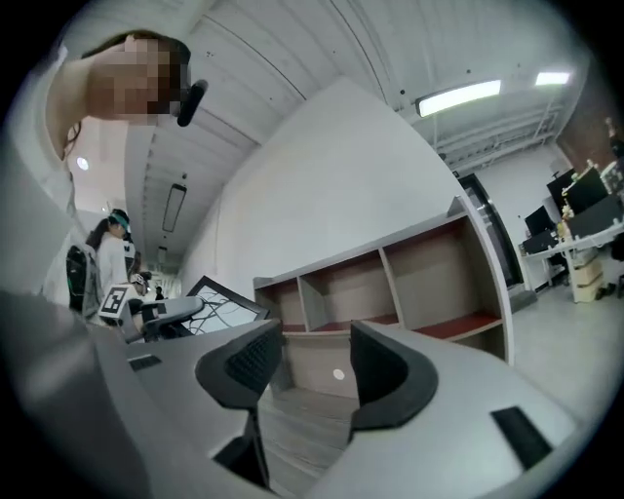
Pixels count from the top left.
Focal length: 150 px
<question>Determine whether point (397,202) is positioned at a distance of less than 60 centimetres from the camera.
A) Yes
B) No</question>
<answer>A</answer>
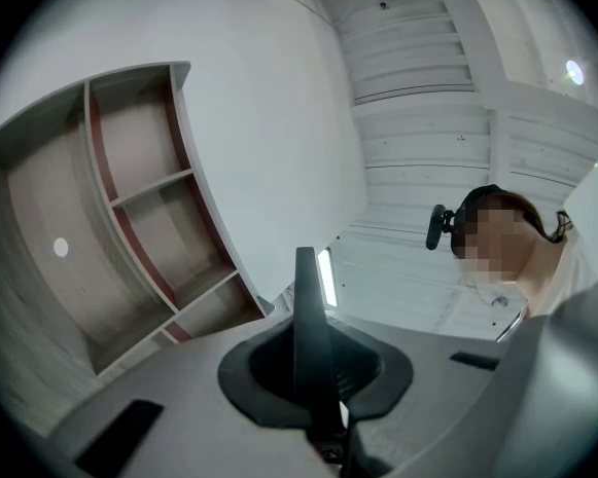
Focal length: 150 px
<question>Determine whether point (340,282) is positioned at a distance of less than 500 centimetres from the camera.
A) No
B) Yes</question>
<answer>B</answer>
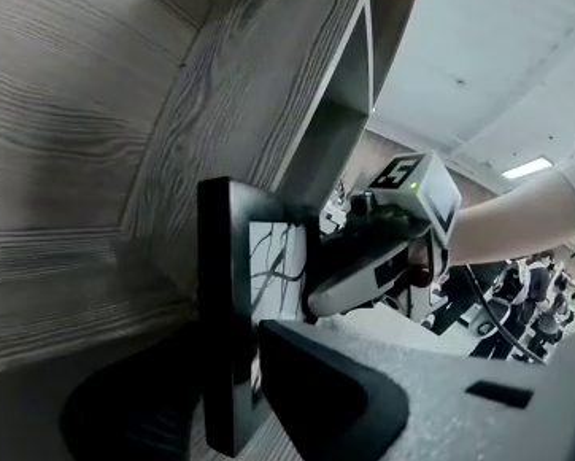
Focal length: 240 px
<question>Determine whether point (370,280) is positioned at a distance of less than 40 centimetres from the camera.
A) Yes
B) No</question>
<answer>A</answer>
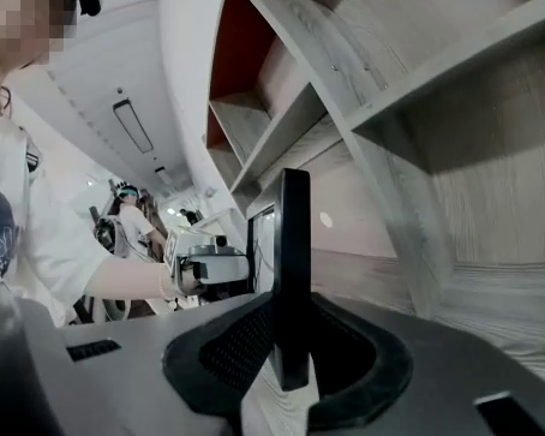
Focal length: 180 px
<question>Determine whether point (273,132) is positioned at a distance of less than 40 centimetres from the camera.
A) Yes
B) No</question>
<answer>A</answer>
